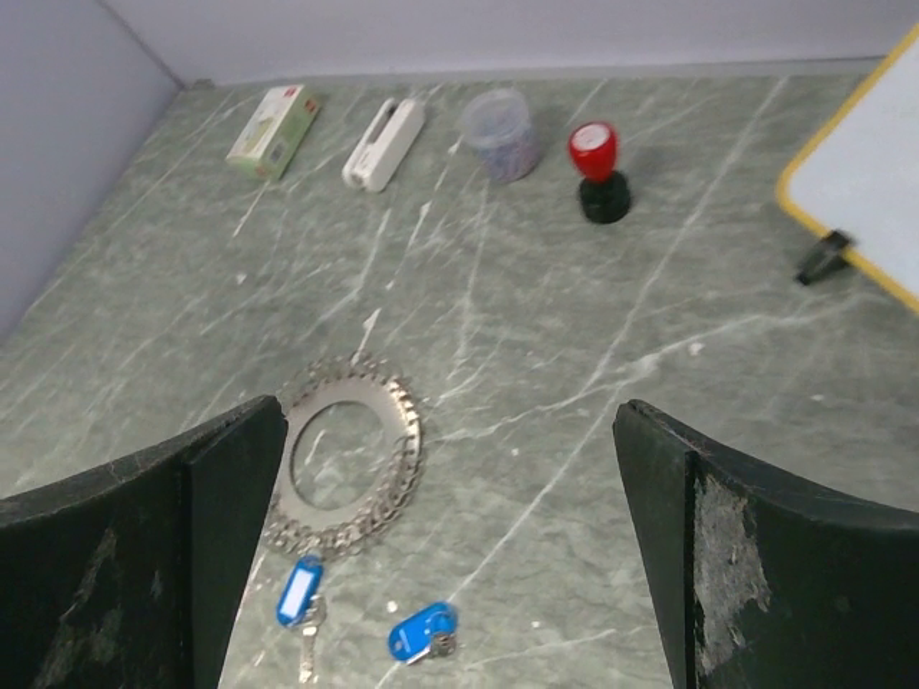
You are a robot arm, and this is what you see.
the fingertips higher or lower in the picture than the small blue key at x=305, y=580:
higher
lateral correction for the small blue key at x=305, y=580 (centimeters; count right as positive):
-11.4
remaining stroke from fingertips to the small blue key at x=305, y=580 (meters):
0.039
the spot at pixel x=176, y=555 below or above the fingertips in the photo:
below
